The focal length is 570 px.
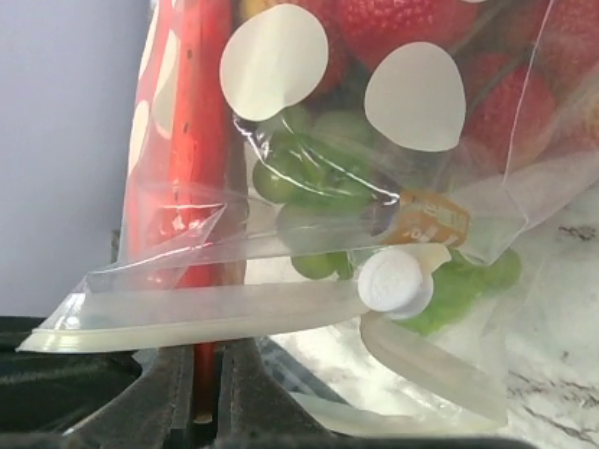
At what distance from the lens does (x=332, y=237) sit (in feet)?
0.489

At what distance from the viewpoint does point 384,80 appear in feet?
0.488

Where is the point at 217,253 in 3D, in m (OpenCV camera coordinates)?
(-0.022, 0.008, 0.150)

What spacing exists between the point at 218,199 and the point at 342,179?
34mm

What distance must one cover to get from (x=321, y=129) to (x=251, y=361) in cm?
6.7

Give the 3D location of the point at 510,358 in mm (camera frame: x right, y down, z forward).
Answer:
(109, 70, 300)

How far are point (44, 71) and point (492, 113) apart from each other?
529 millimetres

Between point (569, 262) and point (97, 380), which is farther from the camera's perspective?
point (569, 262)

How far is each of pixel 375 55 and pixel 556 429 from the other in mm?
226

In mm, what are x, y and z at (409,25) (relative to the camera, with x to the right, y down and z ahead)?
(27, -50, 148)

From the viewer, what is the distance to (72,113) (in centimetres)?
60.4

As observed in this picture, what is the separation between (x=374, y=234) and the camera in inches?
6.07

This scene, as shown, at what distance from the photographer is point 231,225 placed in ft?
0.501

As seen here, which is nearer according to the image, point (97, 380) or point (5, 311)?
point (97, 380)

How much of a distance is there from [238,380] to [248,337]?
0.086 ft

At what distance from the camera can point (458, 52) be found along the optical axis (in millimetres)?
156

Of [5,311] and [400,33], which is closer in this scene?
[400,33]

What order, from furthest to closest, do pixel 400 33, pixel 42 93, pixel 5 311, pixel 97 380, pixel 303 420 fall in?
pixel 5 311 > pixel 42 93 > pixel 400 33 > pixel 97 380 > pixel 303 420

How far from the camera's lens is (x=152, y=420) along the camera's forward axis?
0.265 feet

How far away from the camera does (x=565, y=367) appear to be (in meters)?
0.280

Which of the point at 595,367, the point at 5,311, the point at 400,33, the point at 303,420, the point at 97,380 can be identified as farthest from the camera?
the point at 5,311

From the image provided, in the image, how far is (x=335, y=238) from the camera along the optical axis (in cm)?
14.9

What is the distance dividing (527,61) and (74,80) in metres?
0.533
